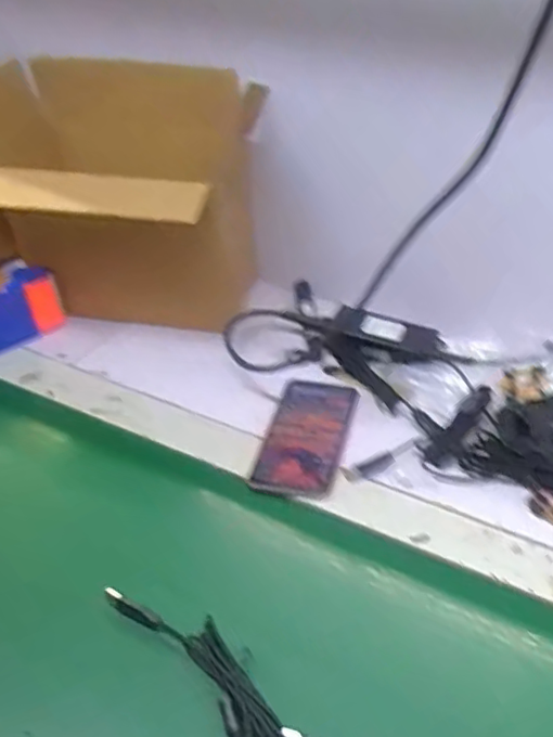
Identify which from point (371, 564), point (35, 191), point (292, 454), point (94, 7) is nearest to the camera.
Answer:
point (371, 564)

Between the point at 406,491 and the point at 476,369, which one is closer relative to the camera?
the point at 406,491

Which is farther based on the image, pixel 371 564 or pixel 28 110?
pixel 28 110

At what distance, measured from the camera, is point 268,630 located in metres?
0.60

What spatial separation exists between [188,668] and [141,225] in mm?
467

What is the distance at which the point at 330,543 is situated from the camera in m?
0.57

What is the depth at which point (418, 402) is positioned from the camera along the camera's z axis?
2.145ft

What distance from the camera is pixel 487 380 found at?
638 mm

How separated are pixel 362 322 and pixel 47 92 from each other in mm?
372

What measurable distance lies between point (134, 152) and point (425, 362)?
41.6cm

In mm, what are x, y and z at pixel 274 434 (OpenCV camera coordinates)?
(0, 63, 634)

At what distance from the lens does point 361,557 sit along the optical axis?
1.825 feet

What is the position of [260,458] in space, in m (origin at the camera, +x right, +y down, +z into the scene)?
(-0.013, 0.083, 0.612)

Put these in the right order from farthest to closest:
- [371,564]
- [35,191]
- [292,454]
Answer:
[35,191] > [292,454] > [371,564]

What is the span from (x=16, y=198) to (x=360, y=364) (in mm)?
351

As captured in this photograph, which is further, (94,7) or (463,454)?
(94,7)

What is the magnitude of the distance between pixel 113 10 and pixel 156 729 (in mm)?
808

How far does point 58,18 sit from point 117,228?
1.017 feet

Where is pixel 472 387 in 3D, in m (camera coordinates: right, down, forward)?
(0.188, 0.019, 0.642)

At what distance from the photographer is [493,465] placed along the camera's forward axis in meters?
0.59

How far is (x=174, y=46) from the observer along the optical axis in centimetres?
99.7

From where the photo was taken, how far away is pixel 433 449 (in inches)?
23.96

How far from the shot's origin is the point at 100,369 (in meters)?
0.73
